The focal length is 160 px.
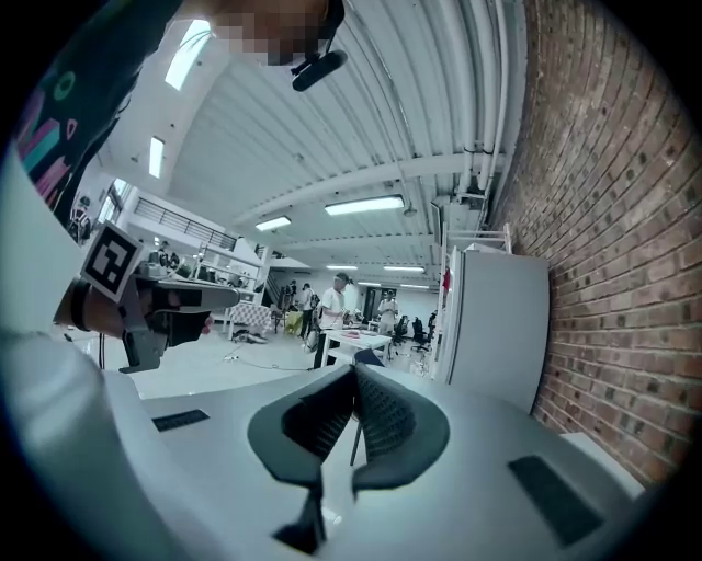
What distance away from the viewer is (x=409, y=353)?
13.116ft

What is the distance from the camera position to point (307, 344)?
2280 millimetres

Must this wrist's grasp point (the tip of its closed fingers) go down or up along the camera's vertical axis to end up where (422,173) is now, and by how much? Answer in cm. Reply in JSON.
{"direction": "up", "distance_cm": 139.0}

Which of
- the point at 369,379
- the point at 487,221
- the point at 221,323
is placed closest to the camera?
the point at 369,379

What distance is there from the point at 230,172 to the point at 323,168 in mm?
1837

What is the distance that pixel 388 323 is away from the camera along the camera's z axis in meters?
4.324

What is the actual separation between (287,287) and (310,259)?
1066 mm

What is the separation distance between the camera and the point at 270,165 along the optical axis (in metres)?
2.163

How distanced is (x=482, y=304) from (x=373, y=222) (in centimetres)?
304.4

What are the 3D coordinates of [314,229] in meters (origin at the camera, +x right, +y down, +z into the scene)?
(-1.034, -1.383, 4.114)

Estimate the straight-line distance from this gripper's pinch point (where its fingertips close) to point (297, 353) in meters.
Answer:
3.365

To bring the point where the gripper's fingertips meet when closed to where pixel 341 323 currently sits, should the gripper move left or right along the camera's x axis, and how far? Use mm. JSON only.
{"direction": "left", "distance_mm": 159}

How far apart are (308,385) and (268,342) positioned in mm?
3837

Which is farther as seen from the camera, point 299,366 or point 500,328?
point 299,366

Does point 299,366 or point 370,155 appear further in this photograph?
point 299,366

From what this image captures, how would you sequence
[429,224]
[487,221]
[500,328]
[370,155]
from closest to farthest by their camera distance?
[500,328], [370,155], [487,221], [429,224]

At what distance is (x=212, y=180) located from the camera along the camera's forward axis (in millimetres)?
2460

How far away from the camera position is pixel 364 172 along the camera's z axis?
6.668 ft

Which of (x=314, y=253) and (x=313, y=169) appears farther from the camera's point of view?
(x=314, y=253)

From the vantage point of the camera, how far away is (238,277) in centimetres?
428.5

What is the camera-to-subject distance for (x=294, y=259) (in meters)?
4.713

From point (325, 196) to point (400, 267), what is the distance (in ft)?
8.991

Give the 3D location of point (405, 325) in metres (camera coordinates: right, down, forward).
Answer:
(1.418, 1.202, 4.387)

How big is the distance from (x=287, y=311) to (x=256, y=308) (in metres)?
1.222

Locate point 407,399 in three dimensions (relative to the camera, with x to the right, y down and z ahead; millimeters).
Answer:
(23, 51, 62)

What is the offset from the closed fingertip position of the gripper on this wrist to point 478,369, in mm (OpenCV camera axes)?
(653, 399, 572)

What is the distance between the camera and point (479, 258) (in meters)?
0.785
